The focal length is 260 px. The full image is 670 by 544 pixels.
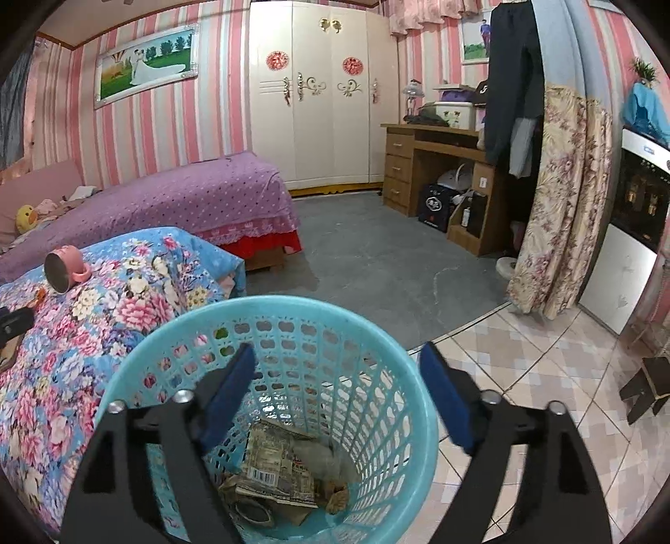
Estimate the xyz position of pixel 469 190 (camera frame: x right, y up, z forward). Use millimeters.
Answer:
(888, 562, 1481)

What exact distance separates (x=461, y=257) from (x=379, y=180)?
1624 millimetres

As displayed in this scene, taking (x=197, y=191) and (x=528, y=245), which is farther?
(x=197, y=191)

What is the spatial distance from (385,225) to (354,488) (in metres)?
1.706

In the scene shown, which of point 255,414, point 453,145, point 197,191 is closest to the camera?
point 255,414

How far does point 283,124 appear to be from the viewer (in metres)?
2.044

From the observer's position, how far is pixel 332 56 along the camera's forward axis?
1.833m

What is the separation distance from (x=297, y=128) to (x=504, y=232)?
6.364 feet

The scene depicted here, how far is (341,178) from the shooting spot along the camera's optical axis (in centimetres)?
251.9

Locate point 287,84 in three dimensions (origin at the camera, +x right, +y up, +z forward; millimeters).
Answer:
(-434, 1733, 1855)

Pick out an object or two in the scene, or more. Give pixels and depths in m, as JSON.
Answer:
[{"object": "turquoise basket", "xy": [398, 356], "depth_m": 0.179}]

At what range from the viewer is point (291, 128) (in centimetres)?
208.5

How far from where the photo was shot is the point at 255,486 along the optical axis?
199mm

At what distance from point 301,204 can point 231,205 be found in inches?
54.57

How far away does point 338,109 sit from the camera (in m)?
2.140

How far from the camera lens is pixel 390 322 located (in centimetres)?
95.0

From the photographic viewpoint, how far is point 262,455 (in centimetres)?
24.6

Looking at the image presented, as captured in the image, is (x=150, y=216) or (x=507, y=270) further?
(x=507, y=270)
